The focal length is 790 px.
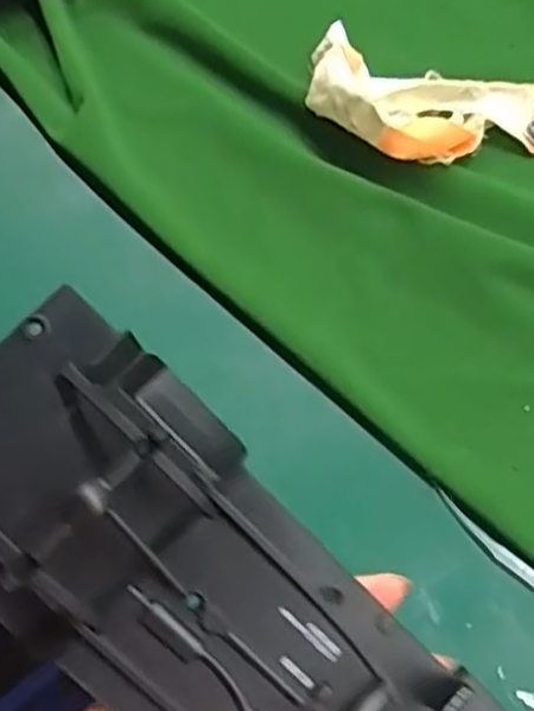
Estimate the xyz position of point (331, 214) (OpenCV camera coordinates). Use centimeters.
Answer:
(3.2, -6.6, 39.0)

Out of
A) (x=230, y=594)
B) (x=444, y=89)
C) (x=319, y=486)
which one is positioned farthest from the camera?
(x=444, y=89)

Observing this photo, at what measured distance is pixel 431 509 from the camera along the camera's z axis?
32.2 cm

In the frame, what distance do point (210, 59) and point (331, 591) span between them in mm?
326

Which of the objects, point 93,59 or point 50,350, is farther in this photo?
point 93,59

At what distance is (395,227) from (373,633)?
0.225 m

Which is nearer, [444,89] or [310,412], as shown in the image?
[310,412]

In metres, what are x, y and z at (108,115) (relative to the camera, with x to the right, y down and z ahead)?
(-0.079, -0.119, 0.433)

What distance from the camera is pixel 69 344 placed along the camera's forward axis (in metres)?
0.209

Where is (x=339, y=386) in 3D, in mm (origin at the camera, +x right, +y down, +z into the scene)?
(33, 15, 355)

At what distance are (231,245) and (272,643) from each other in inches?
9.02

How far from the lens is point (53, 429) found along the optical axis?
20.5 centimetres

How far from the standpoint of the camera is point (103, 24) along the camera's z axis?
18.45 inches

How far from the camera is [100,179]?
0.413 metres

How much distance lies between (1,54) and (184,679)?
38.0cm

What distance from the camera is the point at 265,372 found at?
36.6 cm

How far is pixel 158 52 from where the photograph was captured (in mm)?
454

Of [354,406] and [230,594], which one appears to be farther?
[354,406]

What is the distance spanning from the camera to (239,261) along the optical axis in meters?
0.388

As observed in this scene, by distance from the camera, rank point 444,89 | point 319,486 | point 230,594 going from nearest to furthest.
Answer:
1. point 230,594
2. point 319,486
3. point 444,89

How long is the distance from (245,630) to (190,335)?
19.9cm

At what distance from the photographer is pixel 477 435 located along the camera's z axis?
1.098ft

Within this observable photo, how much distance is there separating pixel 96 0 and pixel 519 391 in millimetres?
320
